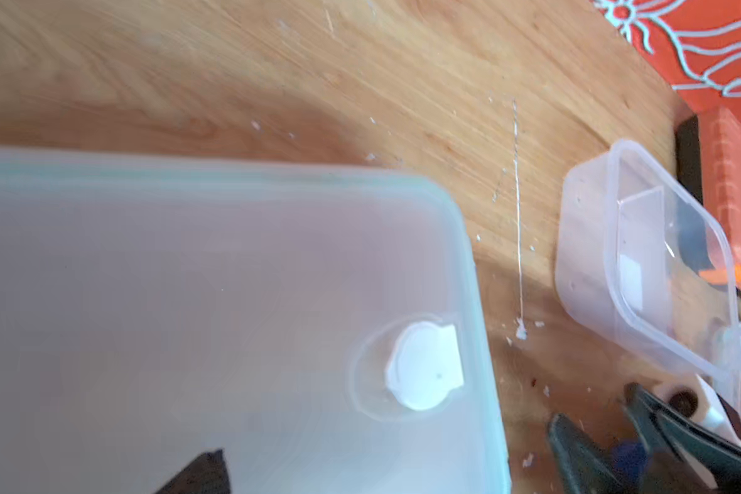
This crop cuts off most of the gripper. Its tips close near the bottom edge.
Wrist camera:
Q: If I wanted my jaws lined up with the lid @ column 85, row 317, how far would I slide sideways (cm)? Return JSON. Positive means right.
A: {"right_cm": -12.7}
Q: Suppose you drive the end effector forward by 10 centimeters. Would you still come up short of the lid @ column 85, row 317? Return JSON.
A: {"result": false}
